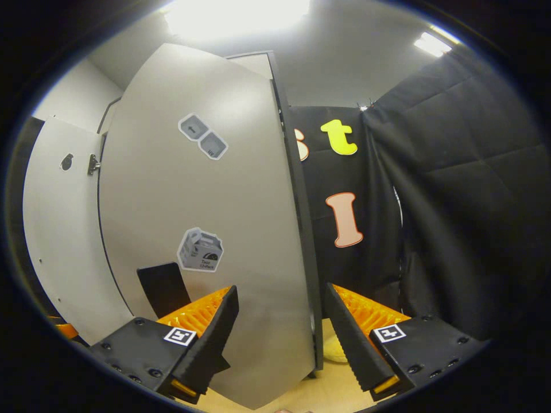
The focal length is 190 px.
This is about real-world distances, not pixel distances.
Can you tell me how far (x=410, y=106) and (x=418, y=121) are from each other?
114 mm

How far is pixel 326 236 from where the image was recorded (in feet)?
2.753

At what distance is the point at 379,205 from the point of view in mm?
898

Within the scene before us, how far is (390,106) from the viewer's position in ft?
2.423

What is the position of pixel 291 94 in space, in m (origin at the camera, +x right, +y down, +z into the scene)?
(0.105, -0.885, 1.037)

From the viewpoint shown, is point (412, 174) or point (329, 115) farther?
point (329, 115)

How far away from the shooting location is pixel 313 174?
889 mm

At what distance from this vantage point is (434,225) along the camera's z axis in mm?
580

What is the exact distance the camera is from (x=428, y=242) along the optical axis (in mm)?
617

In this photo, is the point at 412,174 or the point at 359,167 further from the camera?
the point at 359,167

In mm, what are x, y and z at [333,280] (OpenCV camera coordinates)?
(288, 422, 809)

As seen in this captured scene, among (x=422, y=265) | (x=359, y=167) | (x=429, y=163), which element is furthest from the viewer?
(x=359, y=167)

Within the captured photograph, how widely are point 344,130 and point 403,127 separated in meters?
0.381

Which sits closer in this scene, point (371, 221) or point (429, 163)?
point (429, 163)

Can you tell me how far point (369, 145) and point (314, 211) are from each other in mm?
622

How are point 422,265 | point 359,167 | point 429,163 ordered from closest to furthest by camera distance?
point 429,163 < point 422,265 < point 359,167

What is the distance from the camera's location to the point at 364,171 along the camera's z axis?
0.933 m

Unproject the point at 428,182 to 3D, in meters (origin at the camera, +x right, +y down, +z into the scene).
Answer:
(0.683, -0.130, 0.596)

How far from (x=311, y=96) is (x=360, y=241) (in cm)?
112.0

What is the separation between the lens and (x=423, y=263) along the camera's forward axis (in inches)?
25.97

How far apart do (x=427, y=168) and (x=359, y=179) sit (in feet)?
1.315

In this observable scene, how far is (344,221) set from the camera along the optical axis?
34.07 inches

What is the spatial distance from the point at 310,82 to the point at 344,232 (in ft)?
3.836
